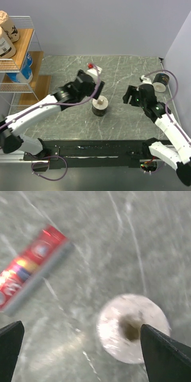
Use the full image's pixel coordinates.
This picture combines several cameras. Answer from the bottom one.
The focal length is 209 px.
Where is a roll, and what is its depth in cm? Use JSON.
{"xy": [131, 328], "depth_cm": 29.1}
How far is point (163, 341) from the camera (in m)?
0.106
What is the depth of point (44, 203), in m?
0.473
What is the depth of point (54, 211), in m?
0.465
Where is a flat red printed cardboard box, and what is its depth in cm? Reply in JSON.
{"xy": [26, 269], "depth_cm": 40.3}
